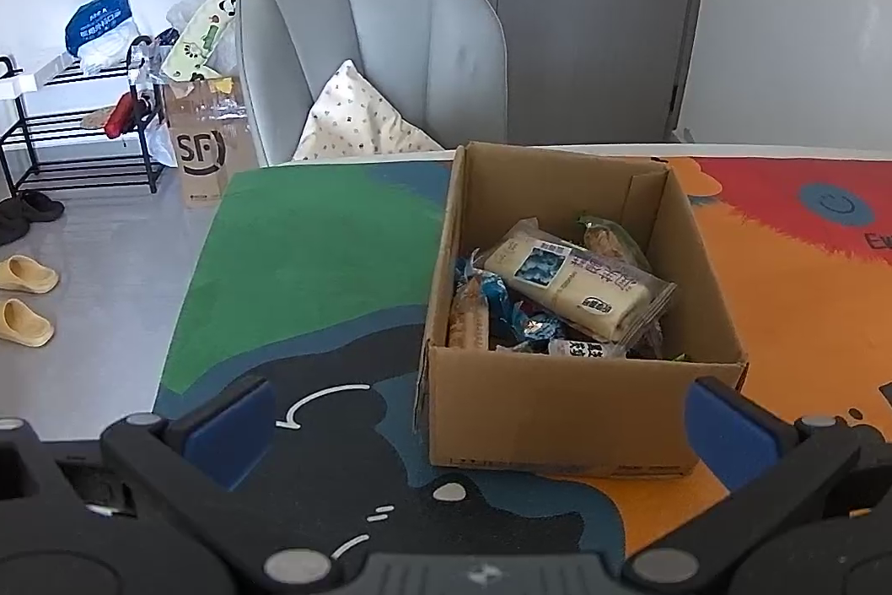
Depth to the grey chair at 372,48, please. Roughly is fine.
about 98 cm

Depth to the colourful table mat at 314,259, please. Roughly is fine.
about 48 cm

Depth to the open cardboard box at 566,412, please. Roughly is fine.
about 29 cm

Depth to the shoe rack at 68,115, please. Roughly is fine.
about 183 cm

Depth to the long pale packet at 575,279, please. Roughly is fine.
about 38 cm

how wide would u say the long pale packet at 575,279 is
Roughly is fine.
about 5 cm

